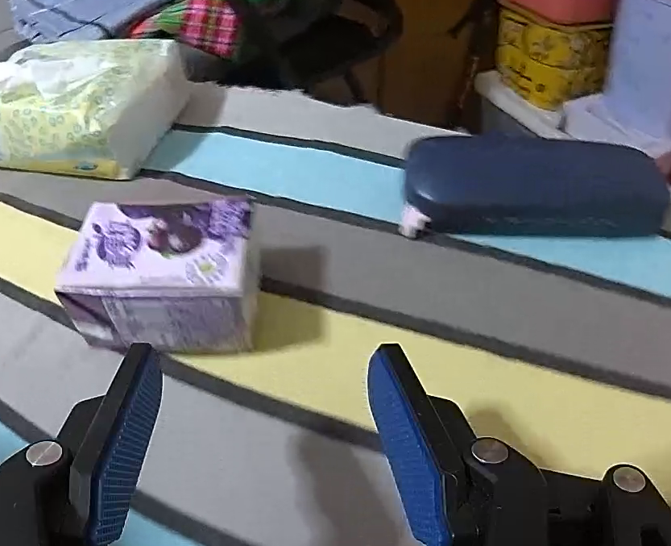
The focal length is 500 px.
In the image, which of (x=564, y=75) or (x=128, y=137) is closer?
(x=128, y=137)

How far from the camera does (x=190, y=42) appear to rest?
509mm

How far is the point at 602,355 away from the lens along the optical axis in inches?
7.21

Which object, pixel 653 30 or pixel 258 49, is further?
pixel 653 30

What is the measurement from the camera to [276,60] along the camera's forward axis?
21.88 inches

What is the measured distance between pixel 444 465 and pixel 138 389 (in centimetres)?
6.3

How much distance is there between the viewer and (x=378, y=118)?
29.0 centimetres

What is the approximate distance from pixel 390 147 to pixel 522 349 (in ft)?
0.45

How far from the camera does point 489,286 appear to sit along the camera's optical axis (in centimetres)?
20.9

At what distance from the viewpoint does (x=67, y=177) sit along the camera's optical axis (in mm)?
263

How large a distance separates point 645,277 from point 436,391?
0.13 meters

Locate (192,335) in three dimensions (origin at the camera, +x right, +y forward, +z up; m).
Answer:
(-0.052, 0.176, -0.023)

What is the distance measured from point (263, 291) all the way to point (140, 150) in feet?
0.42

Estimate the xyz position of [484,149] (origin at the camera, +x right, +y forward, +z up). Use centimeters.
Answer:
(7.5, 23.2, 5.9)

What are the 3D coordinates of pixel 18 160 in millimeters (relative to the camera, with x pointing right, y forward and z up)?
(-196, 257, 69)

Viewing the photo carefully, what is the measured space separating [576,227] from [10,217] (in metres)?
0.30

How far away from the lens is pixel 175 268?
0.17m

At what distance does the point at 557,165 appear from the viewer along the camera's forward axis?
22.6 centimetres

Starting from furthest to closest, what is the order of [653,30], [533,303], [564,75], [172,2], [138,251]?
1. [564,75]
2. [653,30]
3. [172,2]
4. [533,303]
5. [138,251]

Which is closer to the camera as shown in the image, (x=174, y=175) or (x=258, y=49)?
(x=174, y=175)

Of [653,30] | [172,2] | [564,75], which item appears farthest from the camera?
[564,75]

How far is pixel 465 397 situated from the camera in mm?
174

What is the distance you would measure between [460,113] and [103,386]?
0.98 metres
